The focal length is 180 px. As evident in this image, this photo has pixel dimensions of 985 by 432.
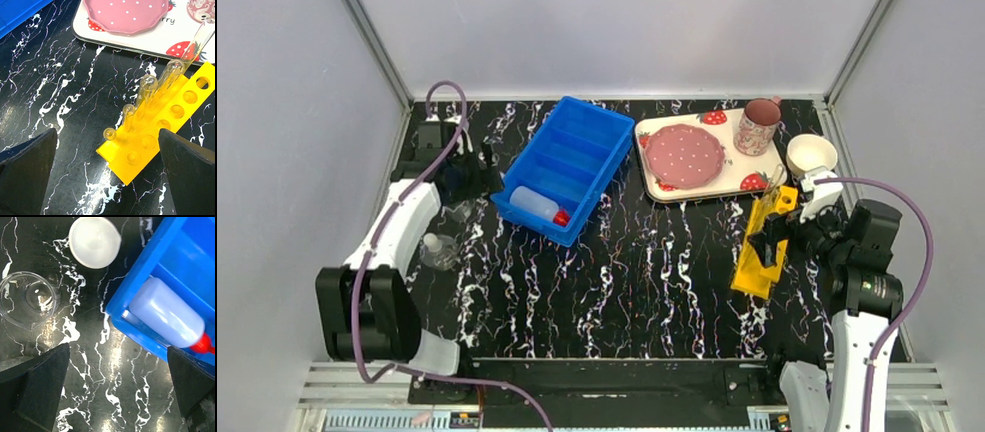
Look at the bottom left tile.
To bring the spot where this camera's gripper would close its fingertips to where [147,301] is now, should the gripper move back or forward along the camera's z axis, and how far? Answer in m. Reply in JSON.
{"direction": "forward", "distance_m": 0.064}

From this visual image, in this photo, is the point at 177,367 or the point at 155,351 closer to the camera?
the point at 177,367

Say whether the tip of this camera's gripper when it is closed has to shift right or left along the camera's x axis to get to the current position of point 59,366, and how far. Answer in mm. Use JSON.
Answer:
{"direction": "left", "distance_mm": 44}

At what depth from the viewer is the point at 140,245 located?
25.8 cm

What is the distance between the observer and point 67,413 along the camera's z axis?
0.30 metres

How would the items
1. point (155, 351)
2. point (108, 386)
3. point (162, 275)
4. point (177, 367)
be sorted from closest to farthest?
point (177, 367), point (155, 351), point (162, 275), point (108, 386)

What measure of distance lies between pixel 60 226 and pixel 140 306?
0.501ft

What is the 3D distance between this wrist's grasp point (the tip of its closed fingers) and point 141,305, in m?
0.09

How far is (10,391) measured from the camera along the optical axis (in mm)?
71

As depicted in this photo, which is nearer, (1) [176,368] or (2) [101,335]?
(1) [176,368]

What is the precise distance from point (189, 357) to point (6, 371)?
104mm

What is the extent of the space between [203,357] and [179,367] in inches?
7.80

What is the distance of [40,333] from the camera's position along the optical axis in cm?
26.5

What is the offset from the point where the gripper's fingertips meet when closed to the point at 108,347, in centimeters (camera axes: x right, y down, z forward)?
(-0.8, 1.7, 13.5)

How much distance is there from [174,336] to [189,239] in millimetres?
154

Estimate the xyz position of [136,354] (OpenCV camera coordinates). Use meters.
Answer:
(0.049, 0.051, 0.293)

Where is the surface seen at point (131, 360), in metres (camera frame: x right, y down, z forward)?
(0.042, 0.060, 0.294)

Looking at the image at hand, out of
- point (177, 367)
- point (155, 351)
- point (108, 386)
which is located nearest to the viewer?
point (177, 367)

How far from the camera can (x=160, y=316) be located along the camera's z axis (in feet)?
0.72

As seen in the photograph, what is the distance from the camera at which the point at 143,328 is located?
10.65 inches

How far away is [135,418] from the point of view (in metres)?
0.32

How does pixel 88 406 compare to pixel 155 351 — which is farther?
pixel 88 406

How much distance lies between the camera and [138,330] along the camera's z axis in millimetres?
195

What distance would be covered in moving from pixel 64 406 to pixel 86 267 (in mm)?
226

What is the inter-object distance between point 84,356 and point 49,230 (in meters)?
0.18

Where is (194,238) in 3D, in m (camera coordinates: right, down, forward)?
(0.132, -0.131, 0.254)

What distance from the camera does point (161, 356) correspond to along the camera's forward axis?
0.21 m
